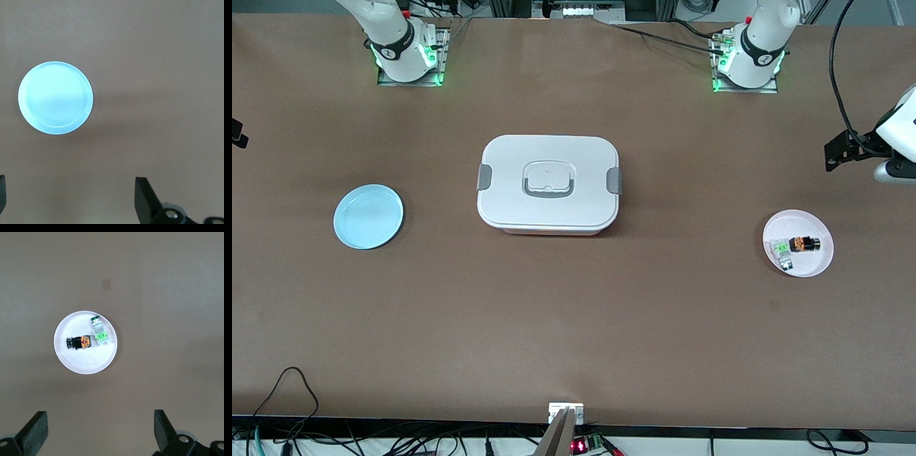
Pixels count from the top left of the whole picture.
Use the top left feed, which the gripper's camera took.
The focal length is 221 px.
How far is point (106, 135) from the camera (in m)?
0.59
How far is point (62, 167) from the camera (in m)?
0.60
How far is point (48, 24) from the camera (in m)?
0.53
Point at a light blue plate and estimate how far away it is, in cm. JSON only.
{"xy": [56, 97], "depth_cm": 55.8}
